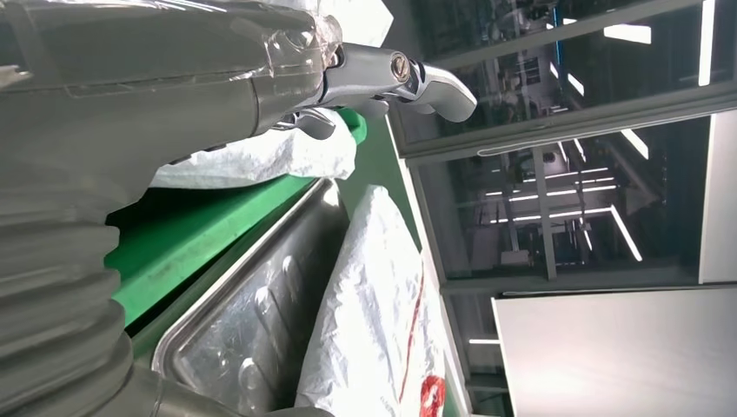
Q: Determine whether the surface at (284, 135) is located at a distance greater than 0.12 m from the camera.
(A) Yes
(B) No
A: (A) Yes
